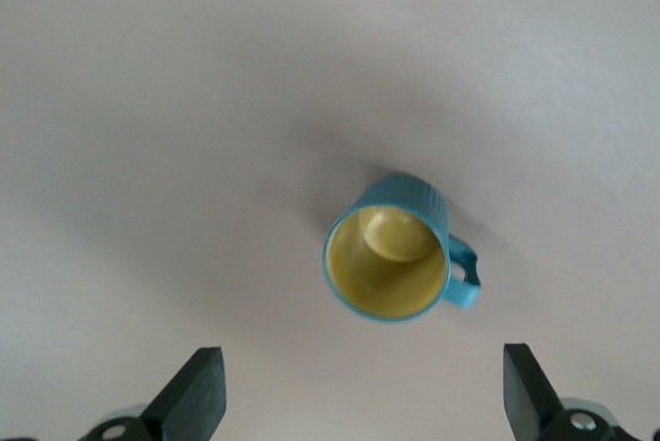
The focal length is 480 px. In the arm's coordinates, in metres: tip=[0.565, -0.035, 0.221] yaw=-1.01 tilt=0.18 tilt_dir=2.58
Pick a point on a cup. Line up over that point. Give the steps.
Cup: at (387, 265)
Going straight down, the gripper lands at: (424, 200)
Error right in the picture ≈ -0.026 m
Error up in the picture ≈ -0.046 m
Picture right, in the arm's axes = (cos(yaw), sin(yaw)) = (cos(-1.01), sin(-1.01)) = (0.532, -0.847)
Picture up, in the arm's axes = (-sin(yaw), cos(yaw)) = (0.847, 0.532)
Move = error right × picture right + error up × picture up = -0.026 × (0.532, -0.847) + (-0.046) × (0.847, 0.532) = (-0.053, -0.002) m
Goal = tip + move = (0.565, -0.035) + (-0.053, -0.002) = (0.512, -0.037) m
Length of the move = √((-0.053)² + (-0.002)²) = 0.053 m
Lined up already (within 0.02 m)? 0.053 ≥ 0.02, so no
